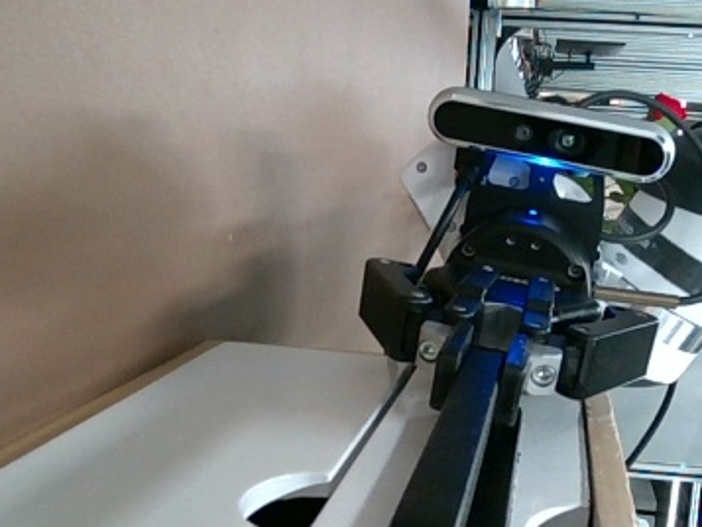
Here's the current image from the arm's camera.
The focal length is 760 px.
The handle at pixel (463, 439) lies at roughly 0.181 m from the camera.
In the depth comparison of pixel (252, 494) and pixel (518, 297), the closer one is pixel (252, 494).
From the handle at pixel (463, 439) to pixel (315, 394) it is 0.140 m.
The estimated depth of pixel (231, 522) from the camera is 0.209 m.
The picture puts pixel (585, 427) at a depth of 0.284 m.
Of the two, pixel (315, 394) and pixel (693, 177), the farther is pixel (693, 177).
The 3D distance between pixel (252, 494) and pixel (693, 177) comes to 0.351 m.
